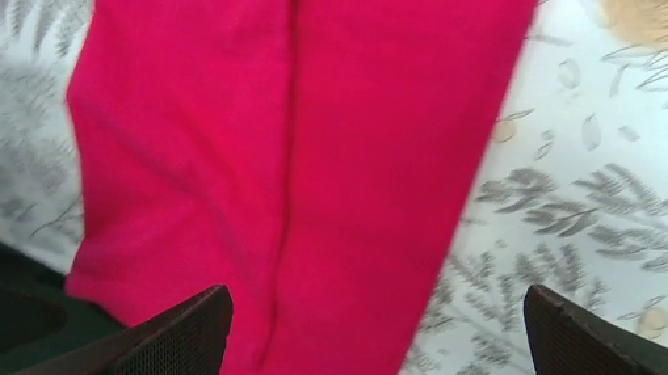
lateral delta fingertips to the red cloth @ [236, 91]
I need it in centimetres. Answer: The side offset from the fingertips to the red cloth @ [236, 91] works out to 7.0 cm to the left.
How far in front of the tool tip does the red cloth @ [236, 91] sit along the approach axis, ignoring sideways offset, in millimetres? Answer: In the gripper's forward direction, the gap from the tips to the red cloth @ [236, 91] measures 134 mm.
